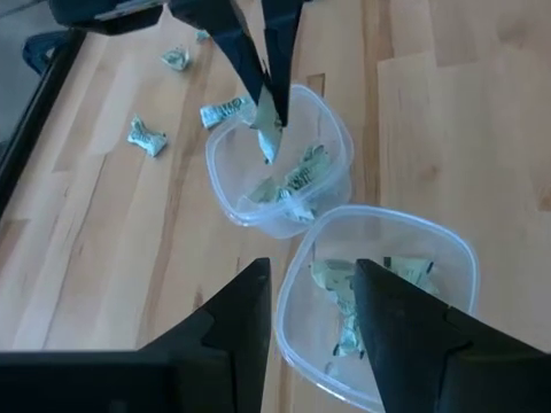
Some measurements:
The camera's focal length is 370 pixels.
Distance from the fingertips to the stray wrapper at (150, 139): 28.5 centimeters.
